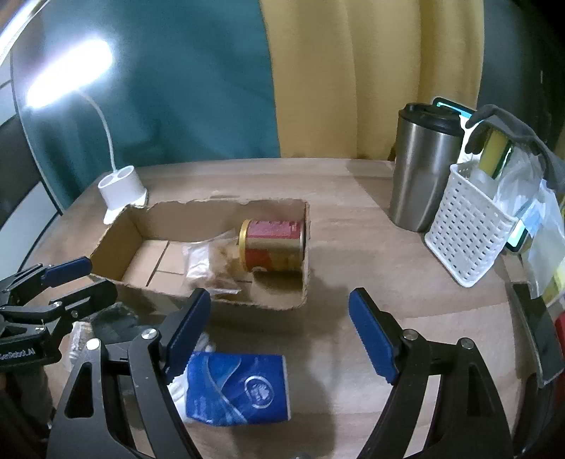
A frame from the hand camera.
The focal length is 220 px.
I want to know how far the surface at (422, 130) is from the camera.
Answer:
0.179 m
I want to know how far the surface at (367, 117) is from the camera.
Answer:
0.359 m
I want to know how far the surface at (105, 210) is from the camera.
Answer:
0.380 m
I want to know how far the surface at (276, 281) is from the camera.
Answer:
0.233 m
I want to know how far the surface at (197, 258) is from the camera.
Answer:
0.213 m
